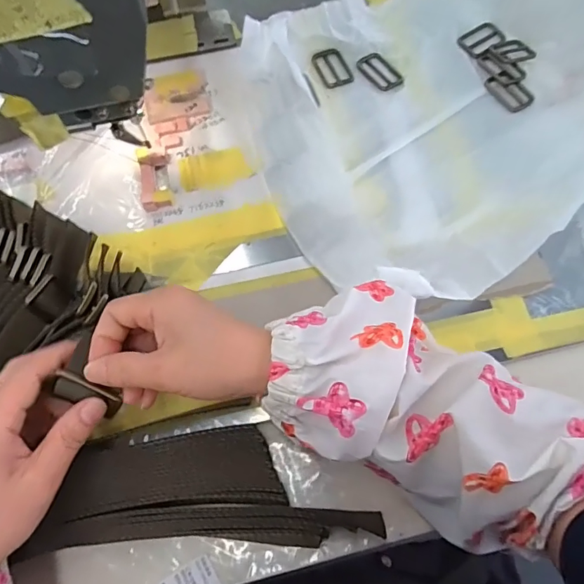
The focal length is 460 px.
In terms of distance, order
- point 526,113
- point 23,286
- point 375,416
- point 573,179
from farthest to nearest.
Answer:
point 526,113 > point 573,179 > point 23,286 > point 375,416

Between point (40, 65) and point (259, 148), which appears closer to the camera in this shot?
point (40, 65)

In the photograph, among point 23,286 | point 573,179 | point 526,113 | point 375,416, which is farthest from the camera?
point 526,113

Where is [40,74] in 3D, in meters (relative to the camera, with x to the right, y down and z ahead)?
(-0.143, -0.124, 0.261)

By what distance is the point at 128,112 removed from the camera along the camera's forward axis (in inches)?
12.39

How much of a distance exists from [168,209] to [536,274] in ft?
0.990

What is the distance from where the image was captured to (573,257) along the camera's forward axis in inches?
14.24

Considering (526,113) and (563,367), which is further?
(526,113)

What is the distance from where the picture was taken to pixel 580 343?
0.344 meters

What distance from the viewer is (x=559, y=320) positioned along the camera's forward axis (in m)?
0.346

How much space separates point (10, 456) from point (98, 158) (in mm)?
264

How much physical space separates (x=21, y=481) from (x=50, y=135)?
0.755 ft

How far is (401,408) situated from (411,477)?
1.85 inches

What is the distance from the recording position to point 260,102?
16.30 inches

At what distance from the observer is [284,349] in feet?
0.819

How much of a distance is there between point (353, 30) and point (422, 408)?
357 mm

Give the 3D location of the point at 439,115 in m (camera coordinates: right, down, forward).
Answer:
(0.132, -0.159, 0.413)

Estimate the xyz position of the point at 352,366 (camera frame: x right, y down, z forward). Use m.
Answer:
(0.032, 0.040, 0.246)

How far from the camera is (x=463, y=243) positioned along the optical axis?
0.359 metres

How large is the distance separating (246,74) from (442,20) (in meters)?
0.205

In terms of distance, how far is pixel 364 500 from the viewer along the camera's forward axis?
0.312 metres

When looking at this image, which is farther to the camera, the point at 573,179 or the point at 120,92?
the point at 573,179

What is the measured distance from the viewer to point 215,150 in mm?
412
